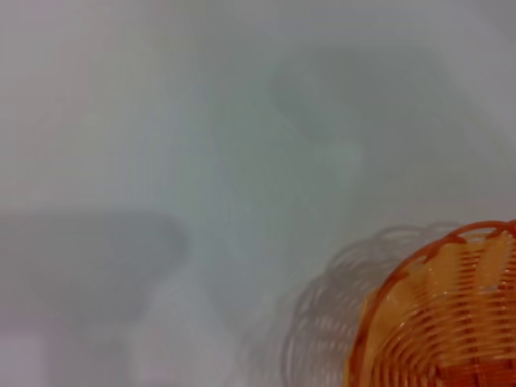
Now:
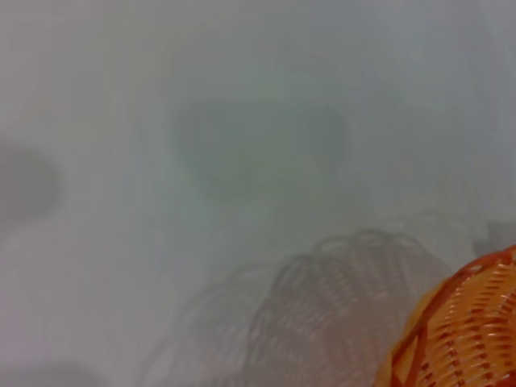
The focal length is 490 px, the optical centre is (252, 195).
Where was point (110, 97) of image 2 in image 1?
[286, 24]
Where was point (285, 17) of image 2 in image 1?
out of view
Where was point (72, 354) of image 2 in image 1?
[331, 194]
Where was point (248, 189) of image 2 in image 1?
[405, 58]
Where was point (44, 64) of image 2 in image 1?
[239, 18]
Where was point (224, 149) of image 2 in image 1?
[376, 34]
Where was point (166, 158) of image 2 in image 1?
[338, 54]
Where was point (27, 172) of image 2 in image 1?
[259, 91]
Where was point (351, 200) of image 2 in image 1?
[492, 40]
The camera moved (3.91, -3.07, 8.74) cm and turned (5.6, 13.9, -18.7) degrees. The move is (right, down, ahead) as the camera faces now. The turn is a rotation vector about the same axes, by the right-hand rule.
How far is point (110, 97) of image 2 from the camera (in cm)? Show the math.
In image 1: (286, 24)
Lens distortion: small
With the camera's turn undone = (286, 24) rotated by (-5.6, -13.9, 18.7) degrees = (213, 76)
Disparity in x = 213 - 110 = 103 px
Pixels from centre = 213 - 252 = -39 px
Depth = (focal length * move right - pixels from centre * move ahead) / disparity = (490 * 3.91 - (-39) * 8.74) / 103 = (1915.9 - (-340.86)) / 103 = 2256.76 / 103 = 21.9 cm
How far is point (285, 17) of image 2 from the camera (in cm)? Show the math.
In image 1: out of view, so can't triangulate
Estimated depth ≈ 30.9 cm
